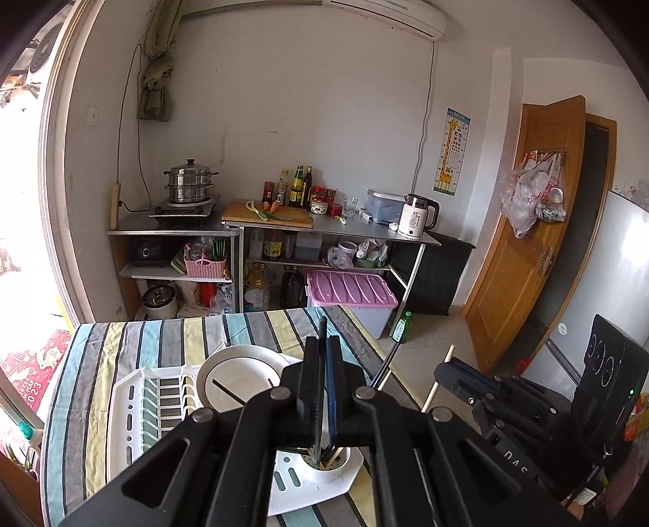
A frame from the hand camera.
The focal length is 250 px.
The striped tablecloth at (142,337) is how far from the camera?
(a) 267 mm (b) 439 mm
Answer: b
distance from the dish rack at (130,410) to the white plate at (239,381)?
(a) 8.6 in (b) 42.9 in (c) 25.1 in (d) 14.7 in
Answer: a
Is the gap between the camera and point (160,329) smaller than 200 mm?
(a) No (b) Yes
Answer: a
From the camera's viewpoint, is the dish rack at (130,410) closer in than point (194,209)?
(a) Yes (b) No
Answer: a
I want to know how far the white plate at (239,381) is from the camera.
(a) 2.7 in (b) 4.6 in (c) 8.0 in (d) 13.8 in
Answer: d
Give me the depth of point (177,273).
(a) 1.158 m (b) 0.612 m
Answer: a
